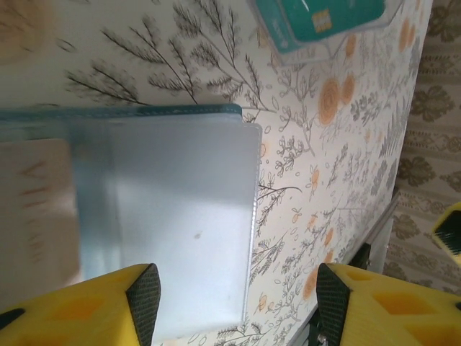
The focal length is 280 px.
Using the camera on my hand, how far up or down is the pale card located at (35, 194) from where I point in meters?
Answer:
up: 0.031 m
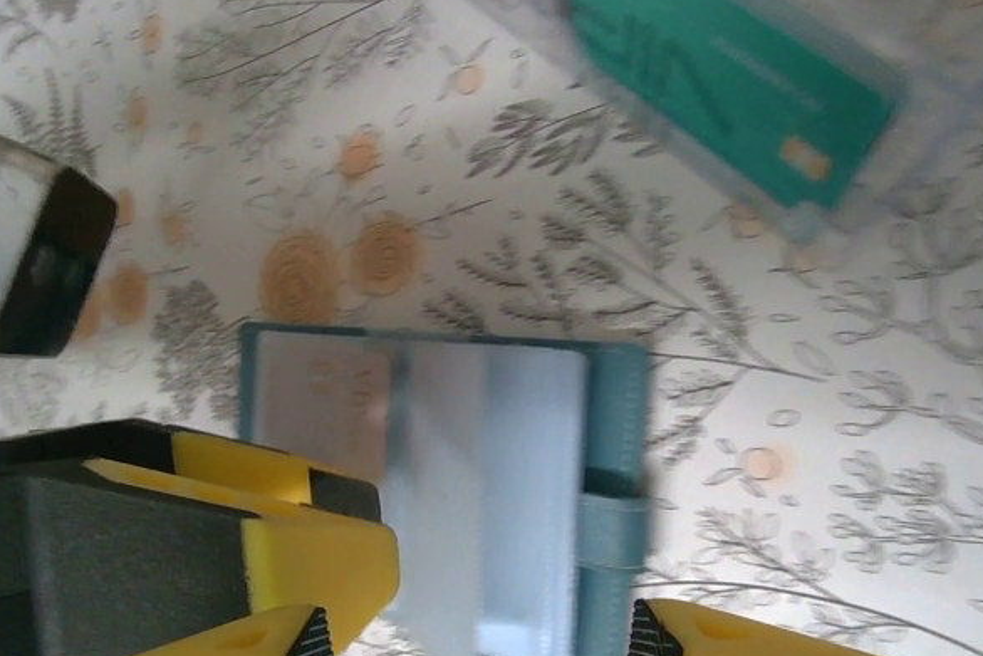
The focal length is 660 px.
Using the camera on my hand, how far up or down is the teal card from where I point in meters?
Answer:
up: 0.069 m
